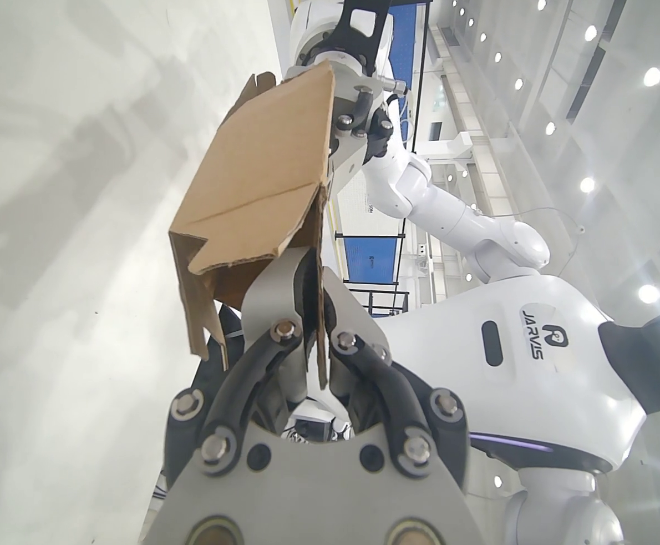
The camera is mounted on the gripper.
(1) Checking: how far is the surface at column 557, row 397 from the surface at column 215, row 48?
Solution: about 64.3 cm
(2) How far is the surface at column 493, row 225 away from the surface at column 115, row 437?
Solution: about 65.9 cm
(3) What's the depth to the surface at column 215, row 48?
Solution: about 33.4 cm
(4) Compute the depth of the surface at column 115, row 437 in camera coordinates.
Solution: about 21.9 cm
